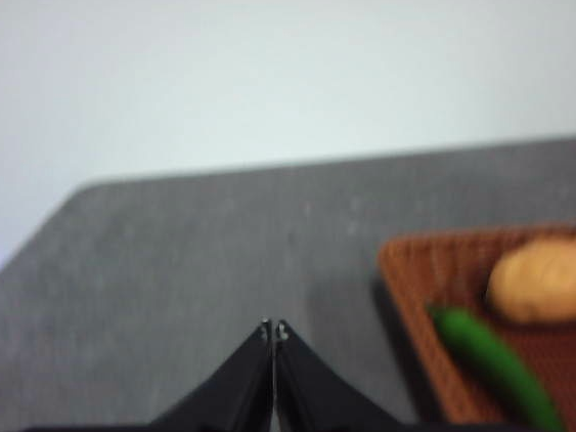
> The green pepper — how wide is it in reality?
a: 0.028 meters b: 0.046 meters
a
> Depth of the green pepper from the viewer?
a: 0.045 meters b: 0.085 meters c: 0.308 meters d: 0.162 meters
c
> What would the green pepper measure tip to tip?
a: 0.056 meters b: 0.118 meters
b
